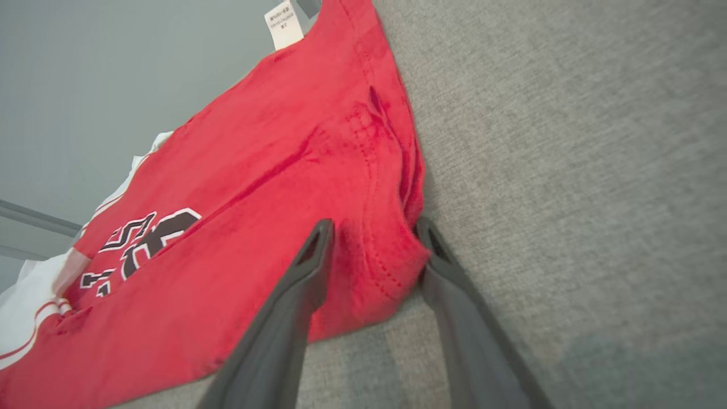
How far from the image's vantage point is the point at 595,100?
0.283 feet

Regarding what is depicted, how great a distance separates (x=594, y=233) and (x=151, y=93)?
75.3cm

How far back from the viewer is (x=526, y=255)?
8.1 cm

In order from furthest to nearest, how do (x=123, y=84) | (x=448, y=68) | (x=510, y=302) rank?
(x=123, y=84)
(x=448, y=68)
(x=510, y=302)

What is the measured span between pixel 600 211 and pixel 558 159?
0.02 m

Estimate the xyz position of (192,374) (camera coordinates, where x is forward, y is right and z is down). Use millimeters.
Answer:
(135, -85, 86)

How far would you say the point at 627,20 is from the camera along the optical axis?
0.09m

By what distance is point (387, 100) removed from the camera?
0.13m

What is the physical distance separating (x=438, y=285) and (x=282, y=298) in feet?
0.14

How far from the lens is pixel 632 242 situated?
6.9cm

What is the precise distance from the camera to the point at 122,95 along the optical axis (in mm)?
561

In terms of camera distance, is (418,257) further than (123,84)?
No

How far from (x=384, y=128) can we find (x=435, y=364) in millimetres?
94

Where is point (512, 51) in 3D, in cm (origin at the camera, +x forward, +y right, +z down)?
(11.0, 6.0, -6.0)

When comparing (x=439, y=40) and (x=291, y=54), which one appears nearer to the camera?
(x=439, y=40)

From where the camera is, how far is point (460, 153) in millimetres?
103

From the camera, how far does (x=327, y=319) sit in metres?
0.11

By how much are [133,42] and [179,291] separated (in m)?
0.57

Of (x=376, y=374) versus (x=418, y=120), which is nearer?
(x=376, y=374)

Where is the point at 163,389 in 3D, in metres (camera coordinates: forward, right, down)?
(0.145, -0.108, 0.102)

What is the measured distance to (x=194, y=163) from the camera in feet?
0.73

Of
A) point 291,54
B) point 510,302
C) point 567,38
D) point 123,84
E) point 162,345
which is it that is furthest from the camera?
point 123,84

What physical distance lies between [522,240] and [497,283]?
0.01 metres
